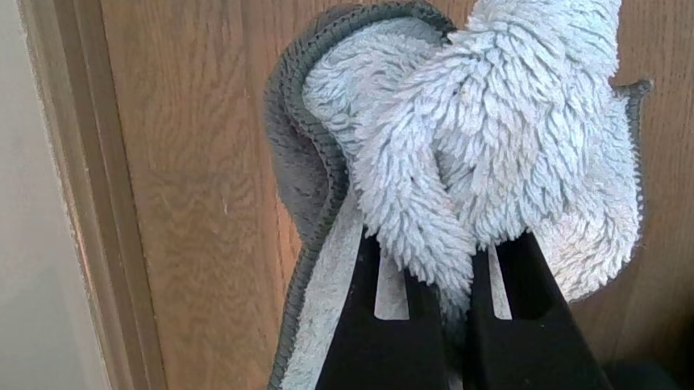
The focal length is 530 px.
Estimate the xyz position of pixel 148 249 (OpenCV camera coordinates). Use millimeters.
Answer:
(-191, 52, 529)

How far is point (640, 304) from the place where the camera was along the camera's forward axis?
1.691ft

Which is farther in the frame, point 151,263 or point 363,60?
point 151,263

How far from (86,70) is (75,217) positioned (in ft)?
0.378

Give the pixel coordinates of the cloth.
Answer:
(488, 122)

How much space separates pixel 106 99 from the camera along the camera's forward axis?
0.448m

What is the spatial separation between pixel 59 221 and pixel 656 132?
1.635ft

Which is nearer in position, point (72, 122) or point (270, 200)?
point (72, 122)

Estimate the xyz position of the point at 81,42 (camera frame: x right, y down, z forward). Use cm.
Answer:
(-19.9, -11.5, 41.0)

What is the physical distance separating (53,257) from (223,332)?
198mm

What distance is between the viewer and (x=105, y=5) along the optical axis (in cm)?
42.8

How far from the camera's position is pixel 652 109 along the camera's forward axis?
1.409ft

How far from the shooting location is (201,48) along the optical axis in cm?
43.9

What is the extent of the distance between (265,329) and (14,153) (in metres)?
0.291

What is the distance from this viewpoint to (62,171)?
0.418 metres

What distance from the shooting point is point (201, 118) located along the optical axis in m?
0.465

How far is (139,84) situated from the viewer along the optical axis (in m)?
0.455

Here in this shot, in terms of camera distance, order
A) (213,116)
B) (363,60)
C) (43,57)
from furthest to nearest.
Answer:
(213,116)
(43,57)
(363,60)
